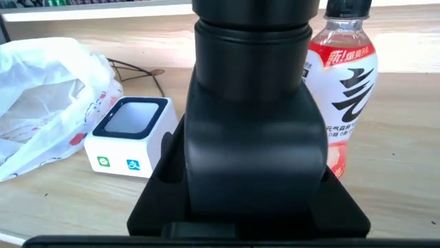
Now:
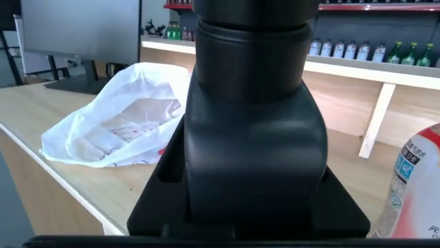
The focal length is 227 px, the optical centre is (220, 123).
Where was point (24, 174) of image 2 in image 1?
out of view
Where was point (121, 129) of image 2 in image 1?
[14, 131]
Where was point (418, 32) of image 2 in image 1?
out of view
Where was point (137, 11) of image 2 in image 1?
out of view
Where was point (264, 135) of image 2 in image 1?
on the gripper
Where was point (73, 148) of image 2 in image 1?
out of view
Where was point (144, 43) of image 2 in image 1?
[8, 16]
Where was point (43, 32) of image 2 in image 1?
out of view
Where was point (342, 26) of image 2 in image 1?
out of view
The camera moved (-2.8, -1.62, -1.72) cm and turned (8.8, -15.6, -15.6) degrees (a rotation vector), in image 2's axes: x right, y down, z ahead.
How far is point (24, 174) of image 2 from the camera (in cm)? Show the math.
Same point in image 1: out of view, so can't triangulate
Estimated depth ≈ 88.3 cm
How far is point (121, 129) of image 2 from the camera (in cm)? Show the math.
Same point in image 1: (14, 131)
Lens distortion: small
Corrected for the turn = (14, 131) rotated by (-8.8, 15.6, 15.6) degrees = (106, 123)
Disparity in x = 106 - 121 = -15 px
Pixels from centre = 106 - 220 = -114 px
Depth = (focal length · move right - pixels from centre · move ahead) / disparity = (227 · (-2.8) - (-114) · (-1.72)) / (-15) = (-635.6 - 196.08) / (-15) = -831.68 / (-15) = 55.4 cm
